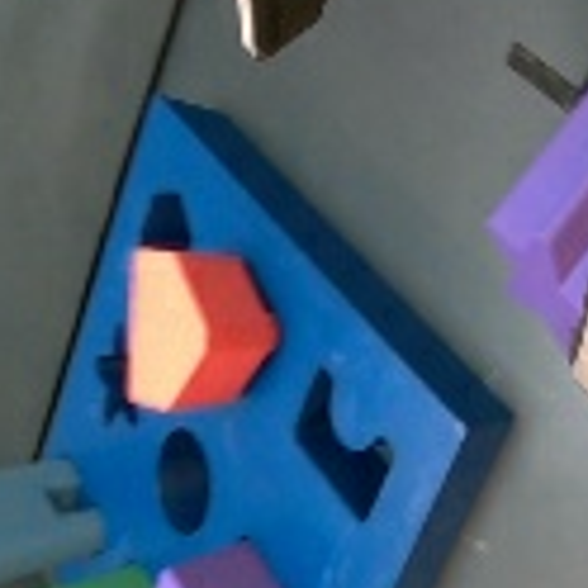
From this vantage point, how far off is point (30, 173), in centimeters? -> 50.5 centimeters.
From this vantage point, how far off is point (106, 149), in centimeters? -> 50.2 centimeters.
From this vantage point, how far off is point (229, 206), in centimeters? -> 38.1 centimeters.
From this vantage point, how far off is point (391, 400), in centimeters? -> 31.7 centimeters.
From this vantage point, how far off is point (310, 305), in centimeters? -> 34.7 centimeters.
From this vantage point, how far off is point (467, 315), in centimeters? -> 34.9 centimeters.
